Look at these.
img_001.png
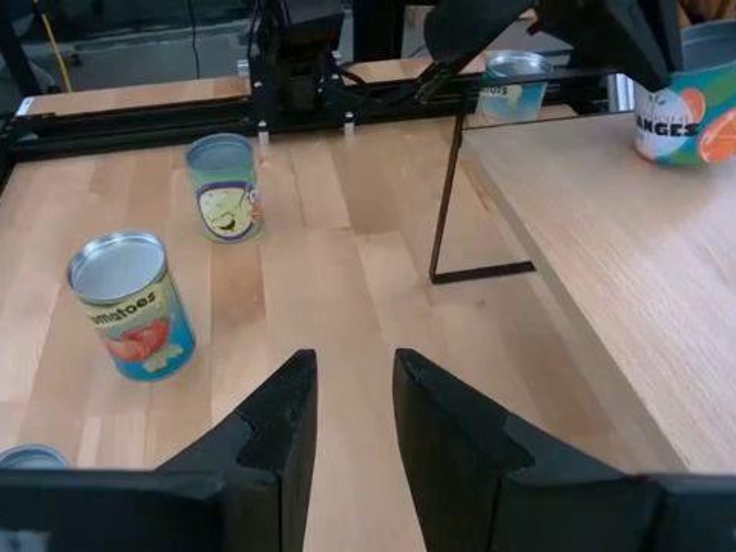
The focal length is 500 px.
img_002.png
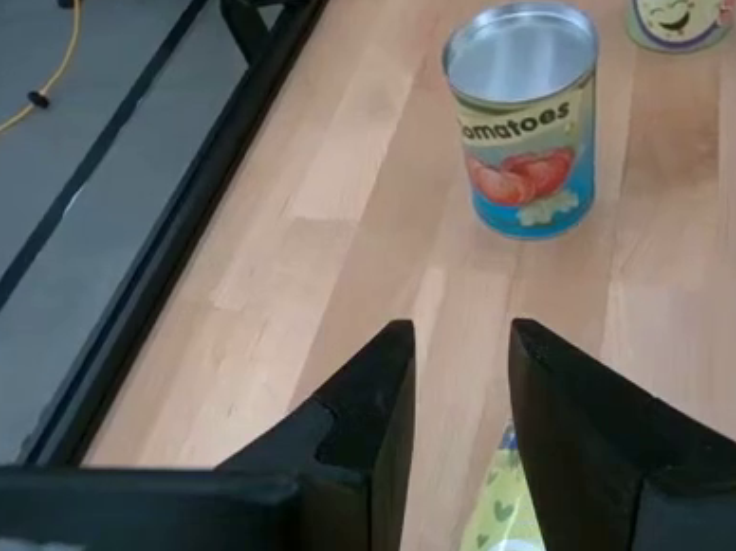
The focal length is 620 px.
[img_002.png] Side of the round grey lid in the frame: right.
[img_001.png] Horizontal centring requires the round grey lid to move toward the right.
